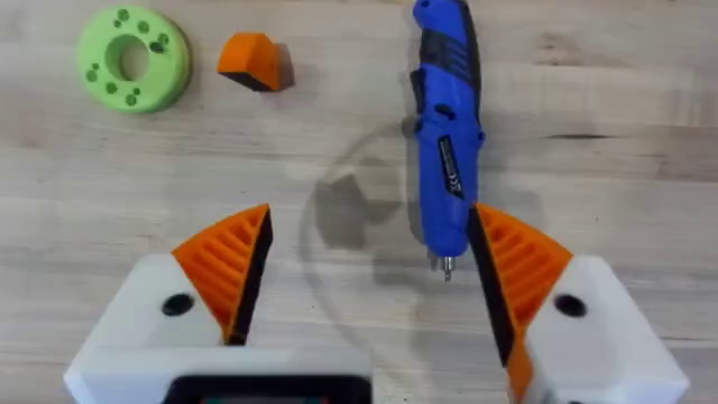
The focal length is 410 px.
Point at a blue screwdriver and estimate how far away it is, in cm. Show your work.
Position in the image: (447, 74)
Endpoints: (418, 141), (484, 137)
Apparent size = √((484 - 418)² + (141 - 137)²) = 66 px
Actual size ≈ 5.3 cm
Depth = focal length × actual size / apparent size = 410 × 5.3 / 66 = 32.9 cm
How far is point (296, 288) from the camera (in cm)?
37.1
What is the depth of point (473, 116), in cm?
31.6
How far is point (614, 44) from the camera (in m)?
0.341
